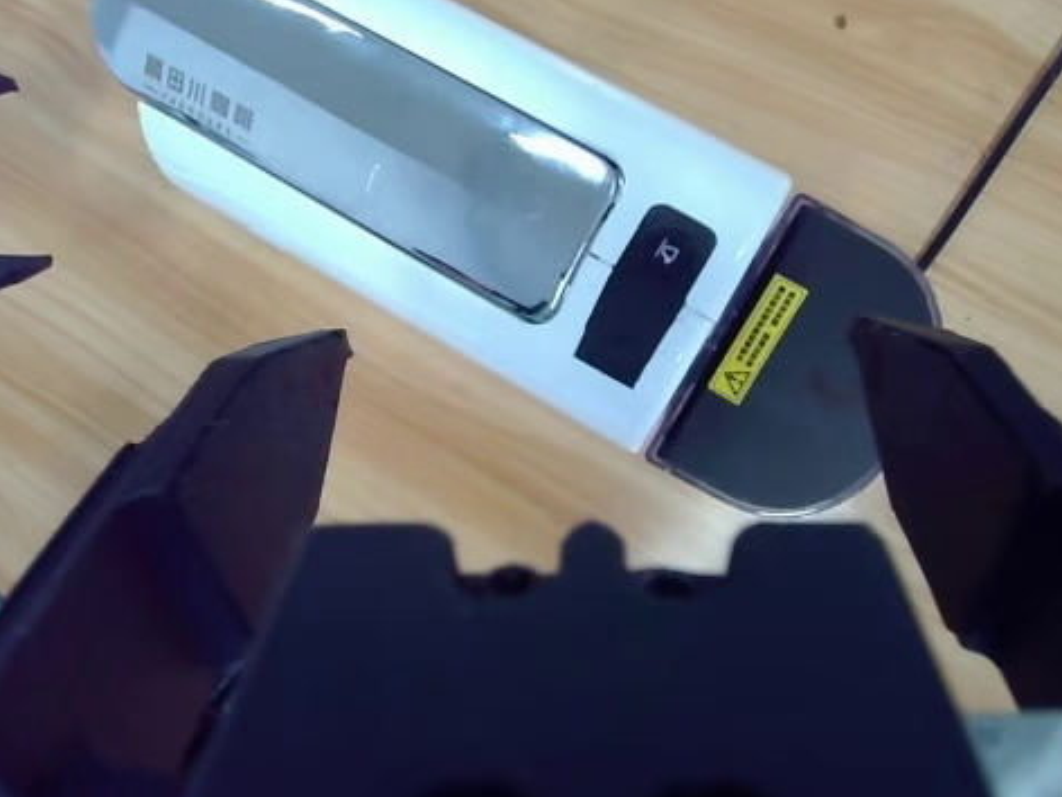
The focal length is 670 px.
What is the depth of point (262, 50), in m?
0.191
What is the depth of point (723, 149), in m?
0.193
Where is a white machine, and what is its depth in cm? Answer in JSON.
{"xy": [579, 239], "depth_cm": 18.0}
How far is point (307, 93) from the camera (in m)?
0.190
